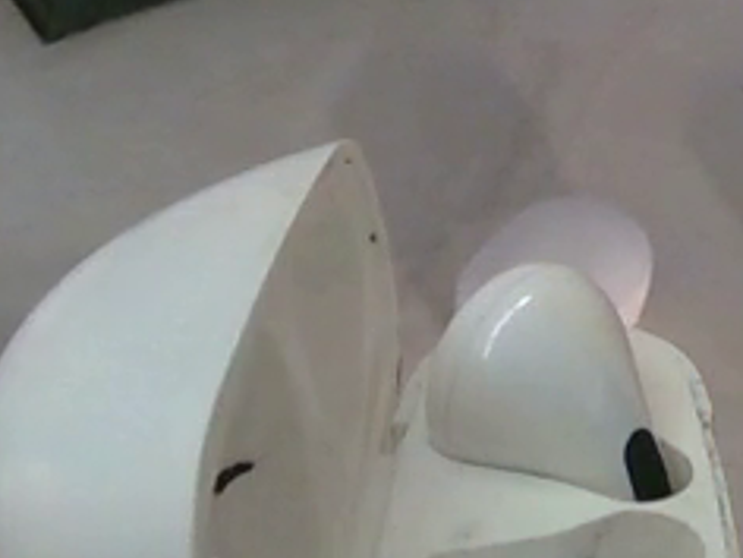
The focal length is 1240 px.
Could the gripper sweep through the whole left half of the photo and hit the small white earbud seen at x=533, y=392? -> No
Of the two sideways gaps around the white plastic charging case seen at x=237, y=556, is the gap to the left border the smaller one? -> Yes
